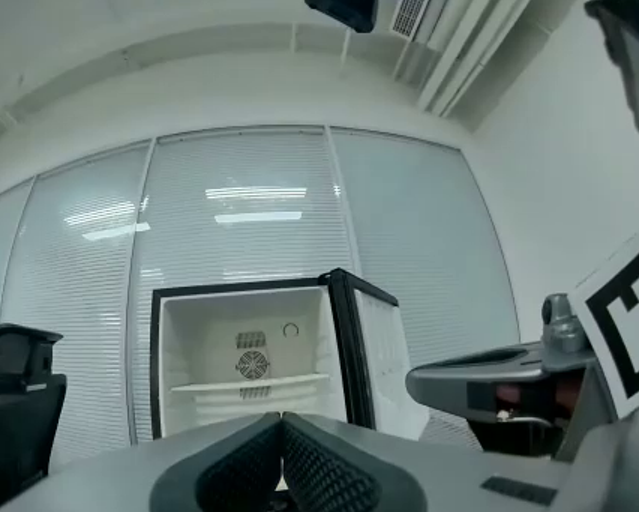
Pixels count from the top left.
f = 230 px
Where along the depth axis is the spot at (155, 257), counting from the camera, in centimetres?
I'd estimate 91.6cm.
How far off is the spot at (113, 293) from whoever took this picture, in centimetres?
Roughly 80.2cm.
Quick one: depth of the spot at (81, 277), in centimetres?
The camera is 78.9cm from the spot at (81, 277).
